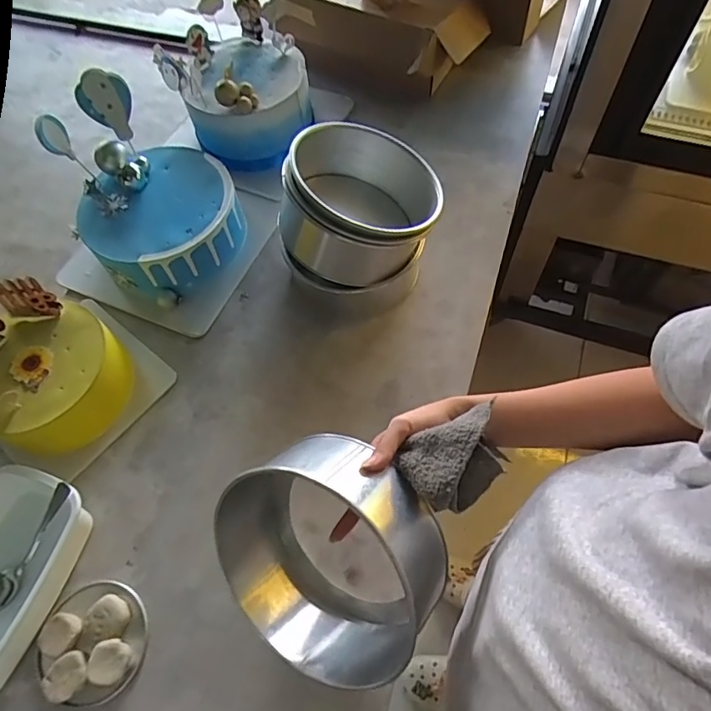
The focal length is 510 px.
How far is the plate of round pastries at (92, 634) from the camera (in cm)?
52.6
